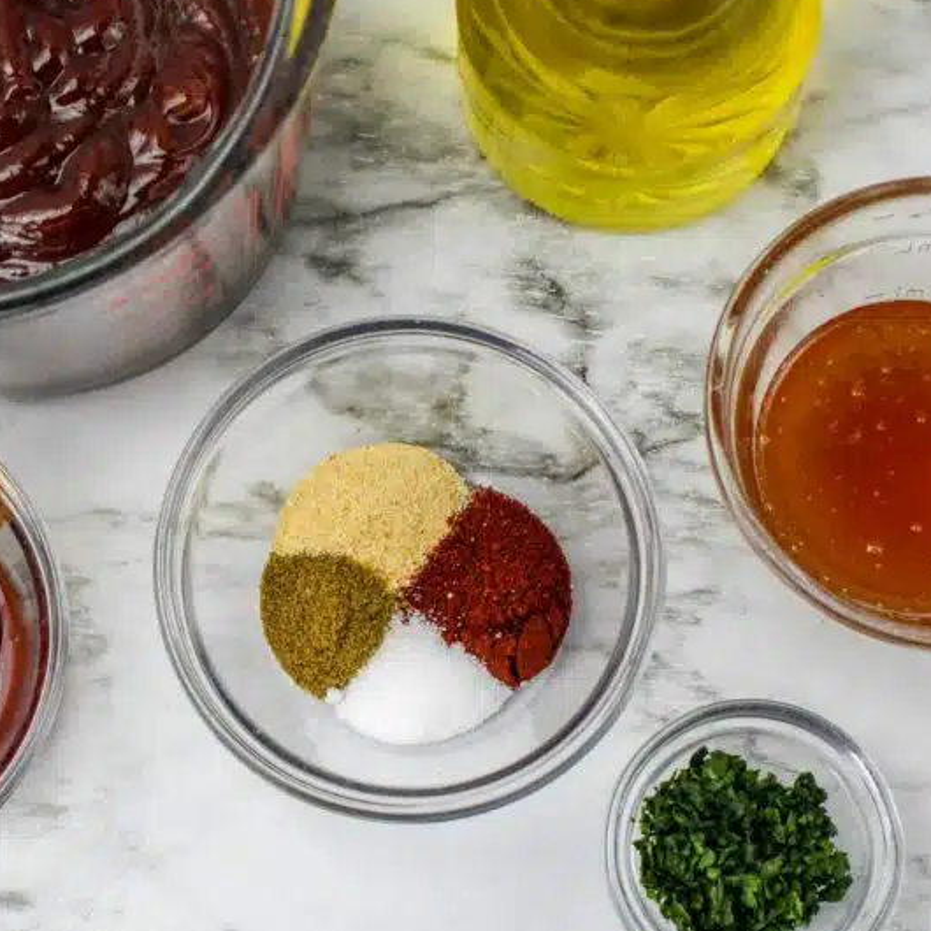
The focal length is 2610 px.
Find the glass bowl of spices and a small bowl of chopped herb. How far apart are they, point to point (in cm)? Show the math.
Glass bowl of spices: pixel (408, 570), depth ≈ 52.3 cm
Small bowl of chopped herb: pixel (752, 852), depth ≈ 51.5 cm
Difference in the image plane ≈ 8.8 cm
Depth difference = 52.3 - 51.5 = 0.8 cm
Distance = √(difference in the image plane² + depth difference²) = √(8.8² + 0.8²) = 8.8 cm
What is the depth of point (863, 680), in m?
0.525
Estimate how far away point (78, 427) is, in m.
0.536
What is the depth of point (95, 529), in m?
0.535
